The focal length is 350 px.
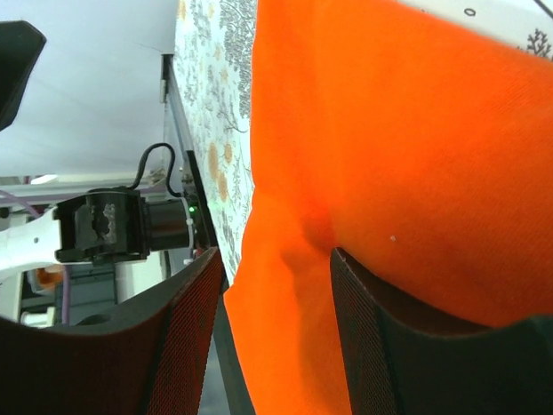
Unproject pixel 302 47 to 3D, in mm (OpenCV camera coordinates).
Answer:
(10, -60, 131)

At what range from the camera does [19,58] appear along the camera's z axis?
0.185 m

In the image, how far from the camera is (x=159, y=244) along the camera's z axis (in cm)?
40.7

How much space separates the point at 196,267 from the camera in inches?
4.58

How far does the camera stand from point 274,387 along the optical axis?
0.569 ft

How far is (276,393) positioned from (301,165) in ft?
0.372

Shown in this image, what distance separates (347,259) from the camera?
125 mm

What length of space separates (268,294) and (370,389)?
94mm

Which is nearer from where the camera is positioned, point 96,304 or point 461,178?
point 461,178

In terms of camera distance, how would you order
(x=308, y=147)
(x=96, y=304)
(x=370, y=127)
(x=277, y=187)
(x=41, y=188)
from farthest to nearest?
(x=96, y=304), (x=41, y=188), (x=277, y=187), (x=308, y=147), (x=370, y=127)

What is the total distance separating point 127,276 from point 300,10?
2320 mm

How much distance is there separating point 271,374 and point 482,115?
0.492ft

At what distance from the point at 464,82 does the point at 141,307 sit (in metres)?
0.095

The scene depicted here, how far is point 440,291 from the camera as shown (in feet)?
0.312

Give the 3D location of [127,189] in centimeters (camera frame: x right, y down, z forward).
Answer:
(-16.6, -2.0, 39.0)

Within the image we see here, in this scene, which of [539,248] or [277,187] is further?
[277,187]

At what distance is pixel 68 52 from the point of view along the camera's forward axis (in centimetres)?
52.0

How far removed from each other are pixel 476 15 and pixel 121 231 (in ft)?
1.172

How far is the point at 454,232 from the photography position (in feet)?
0.289

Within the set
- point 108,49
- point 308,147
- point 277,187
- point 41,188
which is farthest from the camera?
point 41,188

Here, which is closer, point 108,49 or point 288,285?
point 288,285

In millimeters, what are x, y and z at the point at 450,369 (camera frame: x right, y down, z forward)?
(25, 23, 50)

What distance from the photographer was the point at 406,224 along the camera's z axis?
3.96 inches
